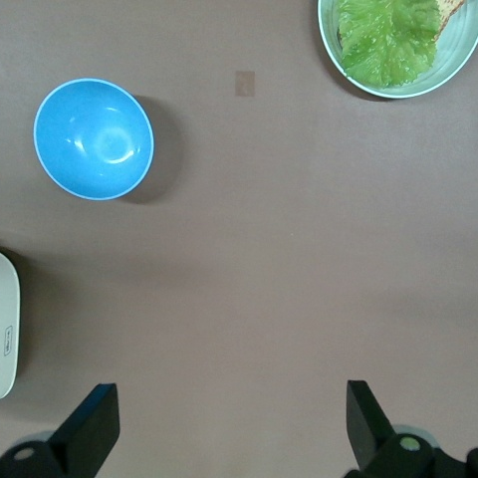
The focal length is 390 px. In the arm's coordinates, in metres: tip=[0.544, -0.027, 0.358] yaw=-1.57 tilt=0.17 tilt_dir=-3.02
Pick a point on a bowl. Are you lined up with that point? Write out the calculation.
Bowl: pixel (93, 133)
Spot straight below the gripper: (245, 221)
Offset right in the image ≈ -0.186 m
Offset up in the image ≈ 0.118 m
Image right, in the arm's axes = (cos(yaw), sin(yaw)) = (cos(-1.57), sin(-1.57)) = (0.001, -1.000)
Image up, in the arm's axes = (-sin(yaw), cos(yaw)) = (1.000, 0.001)
Move = offset right × image right + offset up × image up = -0.186 × (0.001, -1.000) + 0.118 × (1.000, 0.001) = (0.118, 0.186) m
Target = tip + move = (0.544, -0.027) + (0.118, 0.186) = (0.662, 0.159) m
Length of the move = √(0.118² + 0.186²) = 0.220 m
Lined up (within 0.02 m)? 0.220 ≥ 0.02, so no
